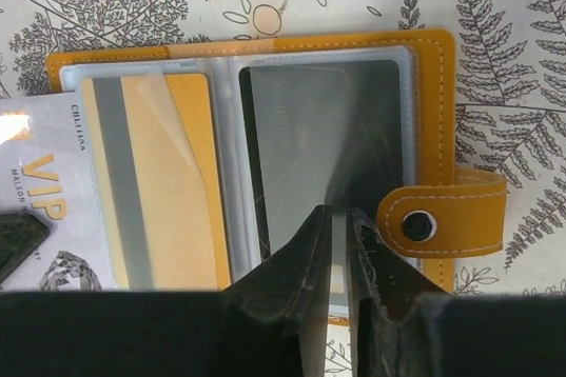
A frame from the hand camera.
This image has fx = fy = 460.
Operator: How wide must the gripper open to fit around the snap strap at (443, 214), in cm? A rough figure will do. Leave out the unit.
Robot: 2
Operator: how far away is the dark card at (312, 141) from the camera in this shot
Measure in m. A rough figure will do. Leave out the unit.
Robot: 0.15
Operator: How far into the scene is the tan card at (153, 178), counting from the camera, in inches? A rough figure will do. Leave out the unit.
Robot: 7
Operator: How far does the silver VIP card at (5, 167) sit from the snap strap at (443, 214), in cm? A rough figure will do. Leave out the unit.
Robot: 17
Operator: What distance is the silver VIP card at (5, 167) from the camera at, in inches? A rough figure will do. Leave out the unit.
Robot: 7
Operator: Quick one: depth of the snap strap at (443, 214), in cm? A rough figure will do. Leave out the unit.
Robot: 13
